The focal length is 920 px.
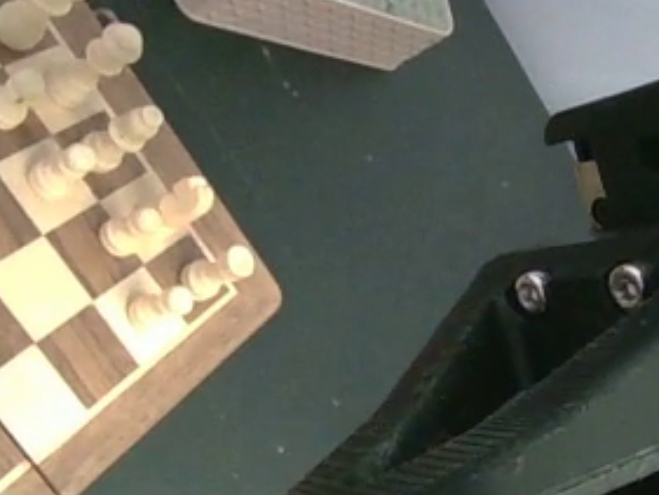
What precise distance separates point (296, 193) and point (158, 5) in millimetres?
115

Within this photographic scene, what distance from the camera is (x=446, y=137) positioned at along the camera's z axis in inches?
24.41

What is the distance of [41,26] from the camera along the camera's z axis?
0.38 meters

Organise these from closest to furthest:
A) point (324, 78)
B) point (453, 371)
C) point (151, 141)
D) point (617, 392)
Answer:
point (617, 392)
point (453, 371)
point (151, 141)
point (324, 78)

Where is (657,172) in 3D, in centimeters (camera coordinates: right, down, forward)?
(5.7, -1.3, 15.5)

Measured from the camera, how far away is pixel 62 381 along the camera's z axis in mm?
348

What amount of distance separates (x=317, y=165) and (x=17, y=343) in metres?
0.22

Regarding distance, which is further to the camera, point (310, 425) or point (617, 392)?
point (310, 425)

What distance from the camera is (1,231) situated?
1.157 feet

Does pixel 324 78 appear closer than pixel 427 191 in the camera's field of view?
Yes

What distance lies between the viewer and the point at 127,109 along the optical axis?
0.41 metres

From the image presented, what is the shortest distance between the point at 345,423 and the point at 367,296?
77mm

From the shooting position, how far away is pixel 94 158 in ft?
1.18

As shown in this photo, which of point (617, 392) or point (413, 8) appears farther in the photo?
point (413, 8)

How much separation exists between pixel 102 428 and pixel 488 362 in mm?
242

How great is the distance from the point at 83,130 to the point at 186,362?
10.3 centimetres

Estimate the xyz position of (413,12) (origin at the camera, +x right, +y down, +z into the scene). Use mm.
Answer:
(55, -150, 596)

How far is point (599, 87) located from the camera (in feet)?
2.45

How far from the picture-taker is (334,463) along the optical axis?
122 millimetres

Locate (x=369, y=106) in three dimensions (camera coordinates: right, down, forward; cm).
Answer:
(2.6, -8.6, 56.9)

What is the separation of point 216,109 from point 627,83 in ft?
1.30

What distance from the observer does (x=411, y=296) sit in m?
0.54

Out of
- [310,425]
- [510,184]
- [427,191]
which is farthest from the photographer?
[510,184]
